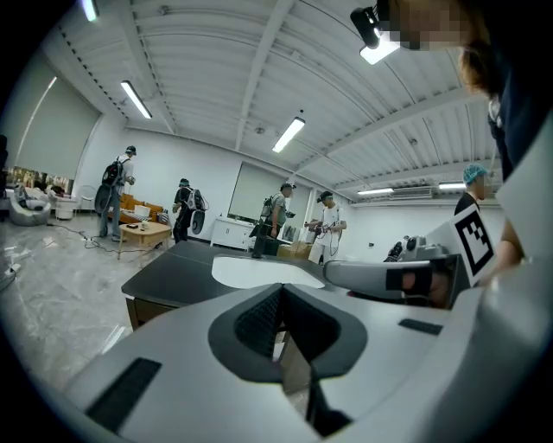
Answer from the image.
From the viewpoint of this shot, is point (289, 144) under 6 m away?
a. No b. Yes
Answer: b
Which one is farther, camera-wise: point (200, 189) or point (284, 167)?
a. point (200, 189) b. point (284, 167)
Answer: b
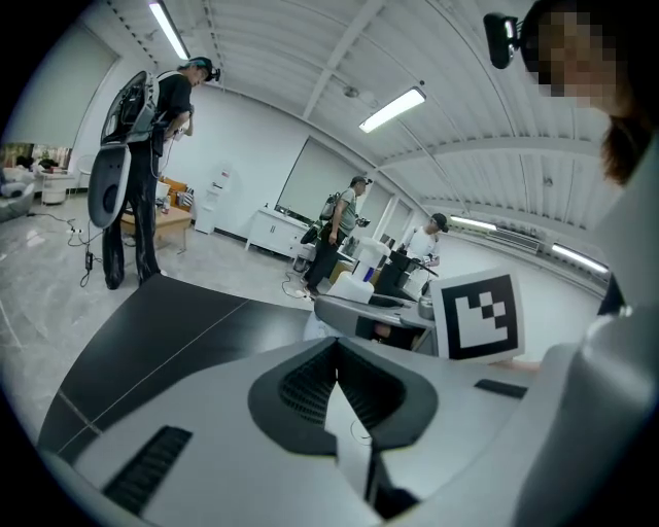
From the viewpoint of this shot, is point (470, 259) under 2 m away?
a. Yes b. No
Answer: b
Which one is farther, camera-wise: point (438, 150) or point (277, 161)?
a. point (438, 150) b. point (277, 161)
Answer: b
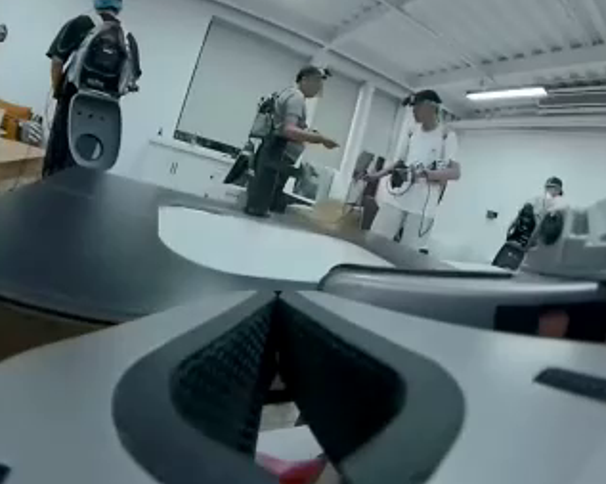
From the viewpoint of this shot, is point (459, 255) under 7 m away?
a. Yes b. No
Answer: a
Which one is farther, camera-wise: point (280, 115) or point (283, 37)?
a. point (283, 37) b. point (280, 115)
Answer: a
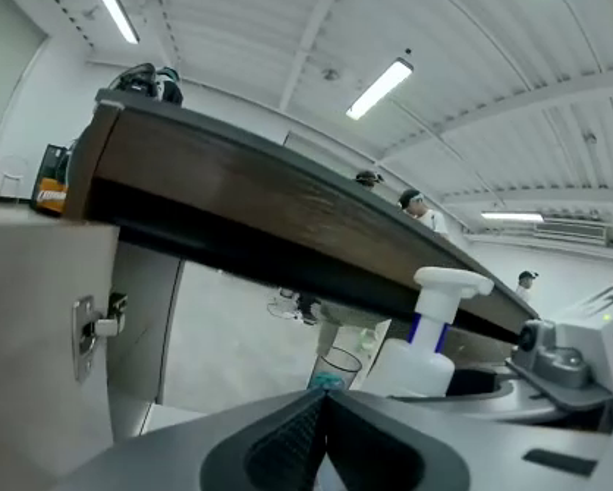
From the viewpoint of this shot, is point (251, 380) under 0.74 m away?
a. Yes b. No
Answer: b
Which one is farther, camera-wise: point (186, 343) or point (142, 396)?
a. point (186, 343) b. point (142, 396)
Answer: a
